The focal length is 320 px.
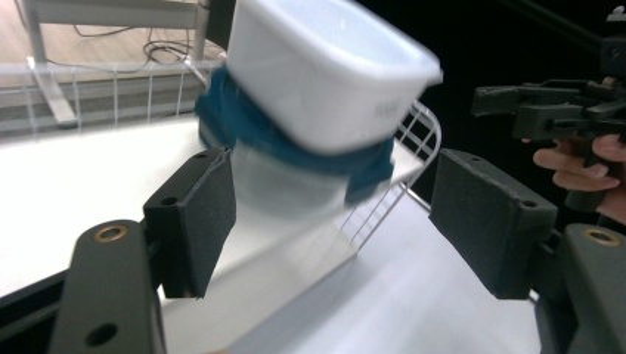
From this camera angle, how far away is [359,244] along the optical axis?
0.536 metres

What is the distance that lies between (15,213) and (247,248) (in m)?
0.139

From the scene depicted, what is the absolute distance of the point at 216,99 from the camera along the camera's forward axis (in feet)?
0.688

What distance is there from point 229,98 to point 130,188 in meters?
0.096

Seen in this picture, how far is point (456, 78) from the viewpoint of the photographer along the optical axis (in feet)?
4.171

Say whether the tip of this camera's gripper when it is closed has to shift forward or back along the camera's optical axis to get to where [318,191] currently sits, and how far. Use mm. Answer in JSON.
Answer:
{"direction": "forward", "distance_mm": 111}

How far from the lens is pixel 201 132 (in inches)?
8.48

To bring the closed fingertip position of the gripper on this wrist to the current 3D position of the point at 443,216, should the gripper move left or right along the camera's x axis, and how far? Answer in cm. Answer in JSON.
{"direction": "right", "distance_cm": 3.7}

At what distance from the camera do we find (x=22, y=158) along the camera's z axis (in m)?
0.217

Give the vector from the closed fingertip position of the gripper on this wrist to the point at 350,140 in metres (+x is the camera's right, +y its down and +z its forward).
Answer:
(0.019, -0.018, 0.096)

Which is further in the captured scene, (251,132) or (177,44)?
(177,44)

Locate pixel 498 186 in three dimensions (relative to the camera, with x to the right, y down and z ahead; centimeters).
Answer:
(4.6, 0.2, 8.0)

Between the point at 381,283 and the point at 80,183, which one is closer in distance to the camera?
the point at 80,183

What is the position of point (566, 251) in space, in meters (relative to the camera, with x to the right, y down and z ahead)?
(0.053, 0.015, 0.066)

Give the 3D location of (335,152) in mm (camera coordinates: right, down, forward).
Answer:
(15, -16, 207)

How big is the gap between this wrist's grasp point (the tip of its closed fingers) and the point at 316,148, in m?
0.093

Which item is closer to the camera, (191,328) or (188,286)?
(188,286)

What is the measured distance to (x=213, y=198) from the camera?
90 millimetres

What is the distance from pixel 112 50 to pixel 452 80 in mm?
1871

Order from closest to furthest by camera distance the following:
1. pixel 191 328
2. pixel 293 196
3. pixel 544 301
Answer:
pixel 544 301 < pixel 293 196 < pixel 191 328

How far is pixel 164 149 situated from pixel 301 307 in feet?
0.890

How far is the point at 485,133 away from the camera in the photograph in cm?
121.1

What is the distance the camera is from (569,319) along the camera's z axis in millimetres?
65

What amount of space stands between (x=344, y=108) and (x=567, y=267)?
0.447 ft

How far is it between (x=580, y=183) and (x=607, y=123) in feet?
0.336

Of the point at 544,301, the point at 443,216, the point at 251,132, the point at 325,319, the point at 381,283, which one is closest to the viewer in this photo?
the point at 544,301

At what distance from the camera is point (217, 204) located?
3.67 inches
